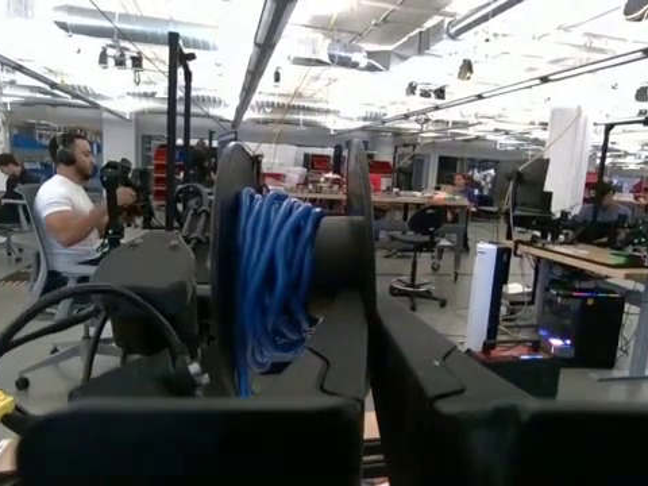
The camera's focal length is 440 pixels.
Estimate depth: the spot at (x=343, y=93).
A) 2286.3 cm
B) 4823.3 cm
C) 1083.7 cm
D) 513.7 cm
D) 513.7 cm
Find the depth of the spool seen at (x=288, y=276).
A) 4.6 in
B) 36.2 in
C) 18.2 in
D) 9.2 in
A) 4.6 in
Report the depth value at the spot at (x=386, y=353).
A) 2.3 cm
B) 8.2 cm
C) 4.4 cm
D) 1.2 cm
B) 8.2 cm
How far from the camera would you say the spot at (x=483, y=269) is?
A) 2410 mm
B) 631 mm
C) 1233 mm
A) 2410 mm
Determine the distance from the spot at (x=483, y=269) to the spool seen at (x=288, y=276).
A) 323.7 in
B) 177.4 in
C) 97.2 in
C) 97.2 in
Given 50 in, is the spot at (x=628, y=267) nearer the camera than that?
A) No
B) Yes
A) No
